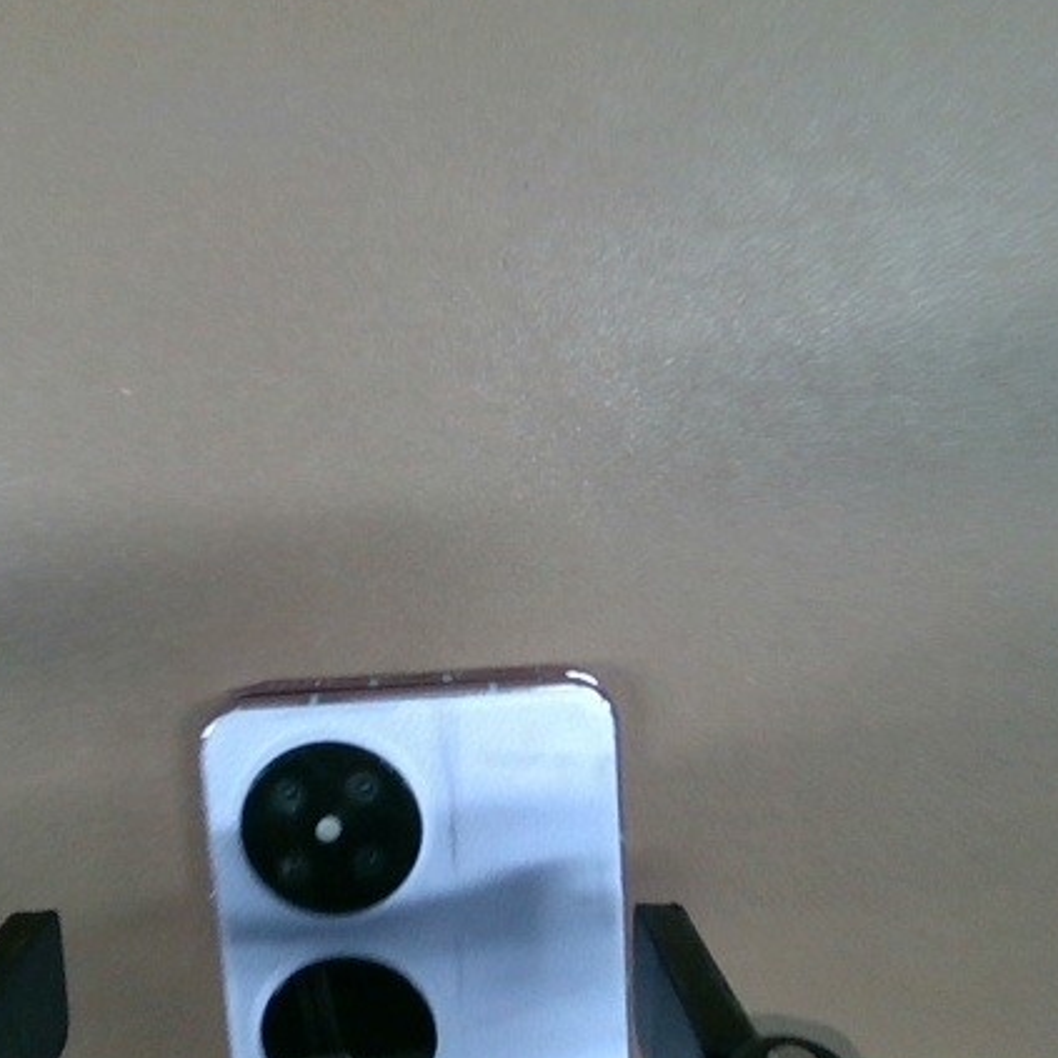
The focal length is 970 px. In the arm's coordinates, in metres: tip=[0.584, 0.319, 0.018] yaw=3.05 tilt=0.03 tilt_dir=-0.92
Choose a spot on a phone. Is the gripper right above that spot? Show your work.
Phone: at (418, 909)
Where the gripper would land: (350, 922)
Gap right in the picture ≈ 0.012 m
Gap up in the picture ≈ 0.002 m
Picture right, in the arm's axes = (cos(yaw), sin(yaw)) = (cos(3.05), sin(3.05)) = (-0.996, 0.091)
Picture up, in the arm's axes = (-sin(yaw), cos(yaw)) = (-0.091, -0.996)
Move = gap right * picture right + gap up * picture up = 0.012 * (-0.996, 0.091) + 0.002 * (-0.091, -0.996) = (-0.012, -0.001) m
New position = tip + move = (0.584, 0.319) + (-0.012, -0.001) = (0.572, 0.318) m
Length of the move = sqrt((-0.012)^2 + (-0.001)^2) = 0.012 m
Lined up (within 0.02 m)? 0.012 < 0.02, so yes
